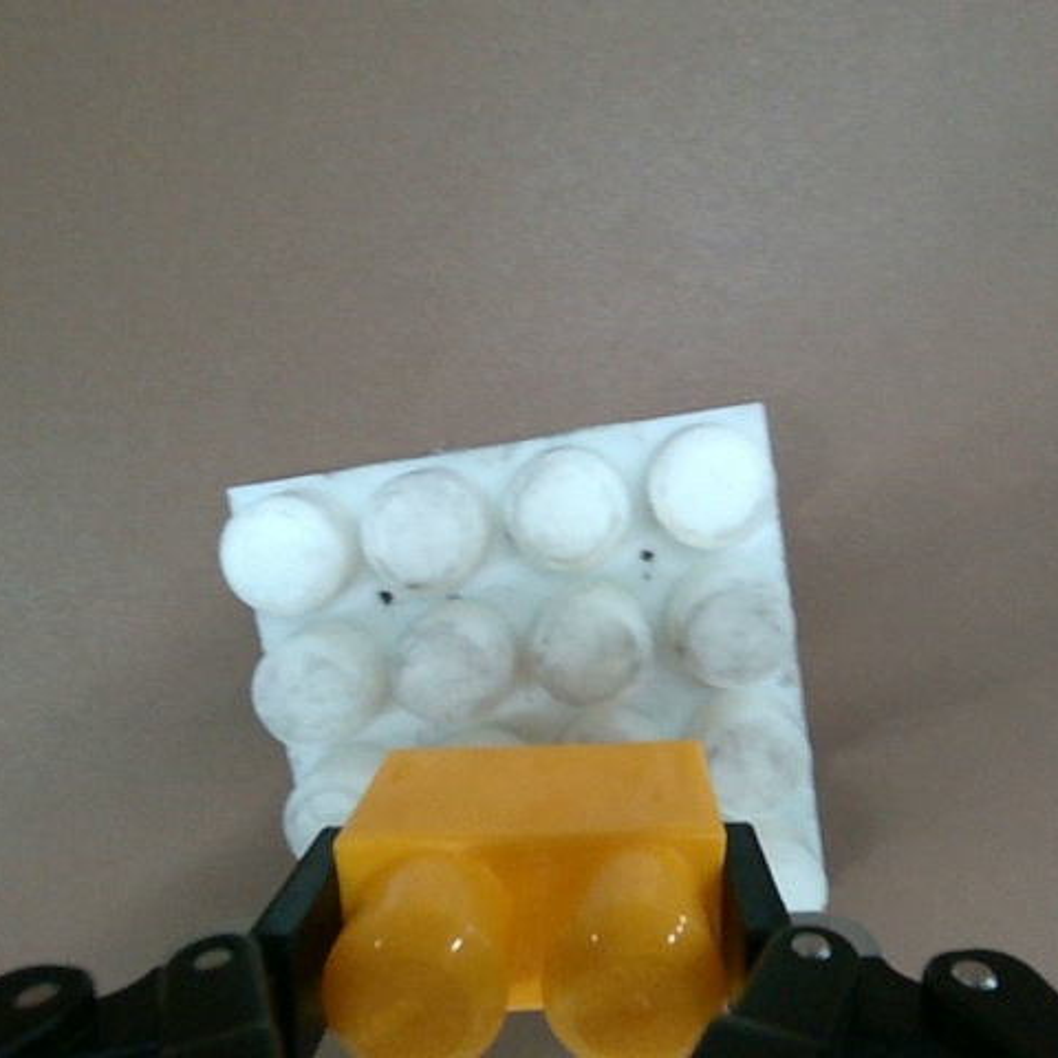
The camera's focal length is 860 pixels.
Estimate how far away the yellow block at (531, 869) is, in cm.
14.4
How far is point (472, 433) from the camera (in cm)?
20.1
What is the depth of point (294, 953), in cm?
12.2
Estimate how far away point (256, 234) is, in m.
0.20
